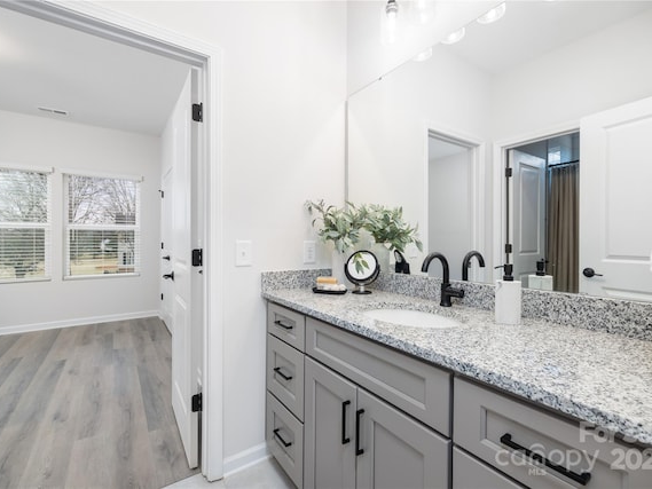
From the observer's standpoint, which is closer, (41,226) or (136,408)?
(136,408)

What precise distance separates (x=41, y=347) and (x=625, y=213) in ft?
15.7

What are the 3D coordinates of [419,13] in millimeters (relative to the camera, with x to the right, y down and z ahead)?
(449, -1100, 1534)

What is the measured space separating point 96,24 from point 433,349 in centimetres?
170

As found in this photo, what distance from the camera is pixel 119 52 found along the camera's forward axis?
262cm

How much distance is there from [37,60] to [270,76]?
2480 millimetres

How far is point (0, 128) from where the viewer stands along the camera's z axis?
12.7 feet

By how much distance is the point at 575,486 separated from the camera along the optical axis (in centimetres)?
56

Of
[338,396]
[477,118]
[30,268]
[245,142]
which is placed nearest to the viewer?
[338,396]

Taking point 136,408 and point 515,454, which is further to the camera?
point 136,408

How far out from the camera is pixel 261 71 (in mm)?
1676

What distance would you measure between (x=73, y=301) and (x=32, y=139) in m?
2.09

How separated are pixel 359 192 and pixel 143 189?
159 inches

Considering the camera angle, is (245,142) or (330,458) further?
(245,142)

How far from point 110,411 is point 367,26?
2.92 m

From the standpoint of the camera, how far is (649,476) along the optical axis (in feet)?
1.61

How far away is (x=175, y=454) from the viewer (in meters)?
1.77

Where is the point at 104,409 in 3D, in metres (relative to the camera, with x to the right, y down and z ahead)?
(-1.49, 1.12, 2.22)

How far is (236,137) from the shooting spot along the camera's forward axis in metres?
1.60

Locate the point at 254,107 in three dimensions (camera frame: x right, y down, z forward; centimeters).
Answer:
(-36, -70, 165)

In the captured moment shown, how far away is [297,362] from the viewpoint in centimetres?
139

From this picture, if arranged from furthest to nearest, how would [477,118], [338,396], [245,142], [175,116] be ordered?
[175,116] > [245,142] > [477,118] > [338,396]

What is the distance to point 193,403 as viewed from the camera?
1613 mm
